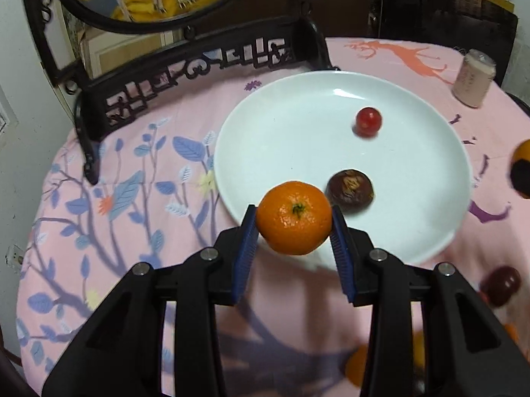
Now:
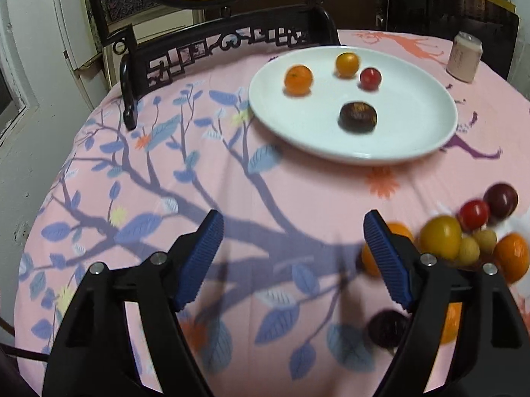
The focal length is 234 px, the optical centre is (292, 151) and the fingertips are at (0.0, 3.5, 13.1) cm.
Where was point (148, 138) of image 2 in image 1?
[111, 201]
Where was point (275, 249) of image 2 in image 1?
[255, 359]
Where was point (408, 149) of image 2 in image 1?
[411, 231]
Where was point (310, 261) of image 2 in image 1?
[292, 371]
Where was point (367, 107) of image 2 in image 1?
[362, 180]
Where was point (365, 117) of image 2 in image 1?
[359, 199]
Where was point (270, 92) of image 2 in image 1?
[244, 145]
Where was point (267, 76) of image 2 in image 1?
[242, 121]
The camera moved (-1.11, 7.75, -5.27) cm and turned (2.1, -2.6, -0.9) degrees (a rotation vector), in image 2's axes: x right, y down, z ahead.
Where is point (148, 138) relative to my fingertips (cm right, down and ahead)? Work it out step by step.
Same point in image 1: (111, 201)
Lens distortion: too large to triangulate
Depth ≈ 25.9 cm
Right of the camera ≈ -18.5 cm
Down from the camera ≈ -1.6 cm
From the fingertips = (right, down, depth) - fingertips = (-18.5, -1.6, 25.9) - (0.0, 3.5, 13.1) = (-18.5, -5.1, 12.8) cm
Between the fingers? no
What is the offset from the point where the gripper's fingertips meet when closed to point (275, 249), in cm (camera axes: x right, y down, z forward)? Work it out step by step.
Same point in image 1: (255, 359)
Lens distortion: too large to triangulate
Depth ≈ 16.1 cm
Right of the camera ≈ -1.3 cm
Down from the camera ≈ 7.3 cm
From the fingertips = (right, down, depth) - fingertips = (-1.3, 7.3, 16.1) - (0.0, 3.5, 13.1) = (-1.3, 3.8, 3.0) cm
Between the fingers? no
